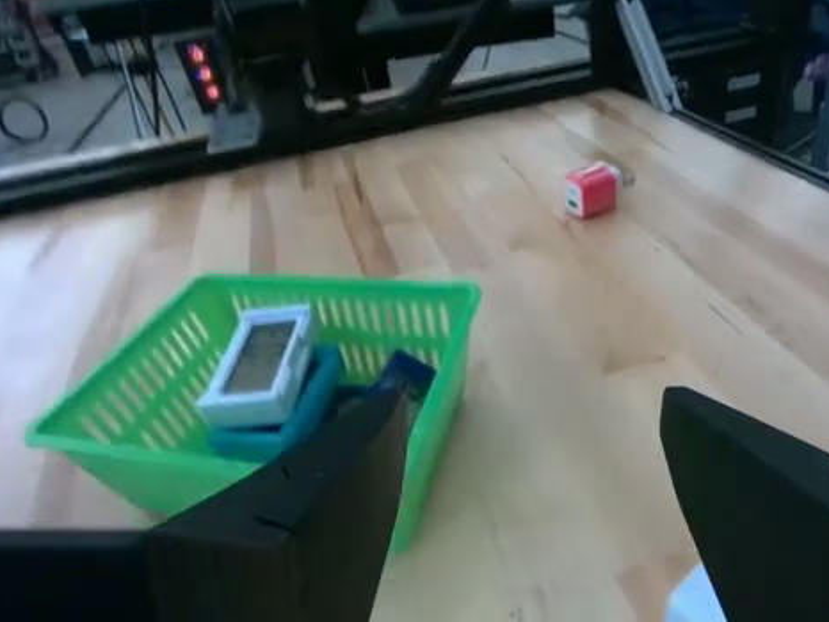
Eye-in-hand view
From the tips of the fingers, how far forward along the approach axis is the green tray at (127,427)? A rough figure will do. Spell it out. Eleven centimetres
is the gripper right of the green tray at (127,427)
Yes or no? Yes
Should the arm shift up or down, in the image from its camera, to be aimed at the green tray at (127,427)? Down
